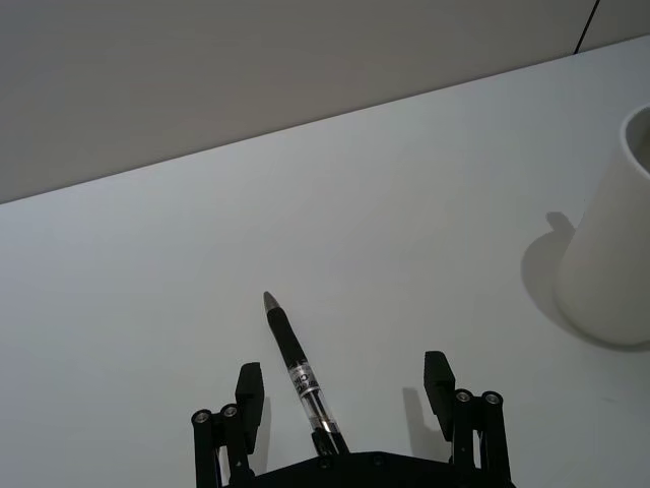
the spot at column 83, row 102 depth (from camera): 11.1 in
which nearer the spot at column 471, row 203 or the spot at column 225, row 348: the spot at column 225, row 348
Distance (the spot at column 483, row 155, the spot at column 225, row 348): 10.1 in
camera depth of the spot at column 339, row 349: 9.3 in
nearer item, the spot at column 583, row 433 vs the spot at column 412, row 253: the spot at column 583, row 433
